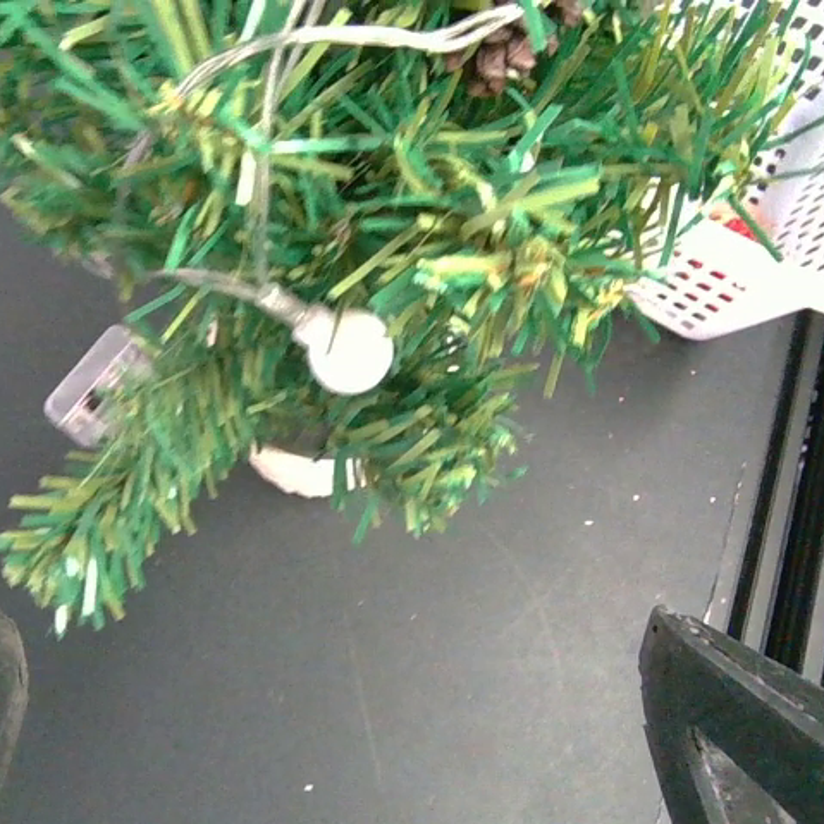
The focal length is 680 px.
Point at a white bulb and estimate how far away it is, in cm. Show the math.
Location: (351, 351)
Edges: (327, 308), (370, 389)
Span in pixels = √((370 − 327)² + (389 − 308)²) = 92 px
True span ≈ 1.7 cm
Depth = focal length × true span ÷ span in pixels = 680 × 1.7 ÷ 92 = 12.6 cm
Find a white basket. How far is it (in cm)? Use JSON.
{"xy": [721, 284], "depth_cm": 29.1}
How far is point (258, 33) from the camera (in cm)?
9.9
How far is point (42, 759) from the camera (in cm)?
27.4
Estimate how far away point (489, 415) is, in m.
0.15
